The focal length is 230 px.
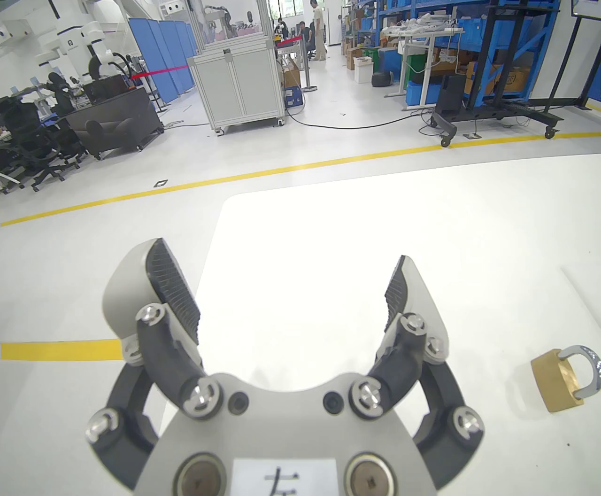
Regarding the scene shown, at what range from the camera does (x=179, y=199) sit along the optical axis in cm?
202.5

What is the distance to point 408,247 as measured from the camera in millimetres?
309

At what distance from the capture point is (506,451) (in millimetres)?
156

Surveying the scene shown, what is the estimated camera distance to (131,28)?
4.628m

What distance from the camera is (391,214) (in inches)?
14.14

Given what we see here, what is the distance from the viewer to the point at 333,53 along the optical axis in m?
6.285

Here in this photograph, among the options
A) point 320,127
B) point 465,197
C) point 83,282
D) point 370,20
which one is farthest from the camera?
point 370,20

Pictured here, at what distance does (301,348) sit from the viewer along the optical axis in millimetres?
238

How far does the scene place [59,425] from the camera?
868 mm

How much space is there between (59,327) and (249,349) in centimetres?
170.2

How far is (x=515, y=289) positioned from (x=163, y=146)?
3932 mm

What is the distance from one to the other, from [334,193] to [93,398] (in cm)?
135.4

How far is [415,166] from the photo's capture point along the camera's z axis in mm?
1735

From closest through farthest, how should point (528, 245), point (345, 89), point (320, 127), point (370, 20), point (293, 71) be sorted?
point (528, 245)
point (320, 127)
point (293, 71)
point (345, 89)
point (370, 20)

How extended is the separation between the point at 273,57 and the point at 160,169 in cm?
180.9

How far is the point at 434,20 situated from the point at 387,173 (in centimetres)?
196.5

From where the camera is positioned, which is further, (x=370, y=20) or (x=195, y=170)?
(x=370, y=20)

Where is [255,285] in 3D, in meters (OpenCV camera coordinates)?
(-0.050, 0.049, 0.303)

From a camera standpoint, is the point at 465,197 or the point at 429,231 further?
the point at 465,197

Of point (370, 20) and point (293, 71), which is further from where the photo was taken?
point (370, 20)

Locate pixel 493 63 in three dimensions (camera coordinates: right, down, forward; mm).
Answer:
(1826, -1692, 1814)

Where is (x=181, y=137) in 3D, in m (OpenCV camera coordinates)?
(-1.658, -1.686, 3.290)

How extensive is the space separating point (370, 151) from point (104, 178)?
125.33 inches
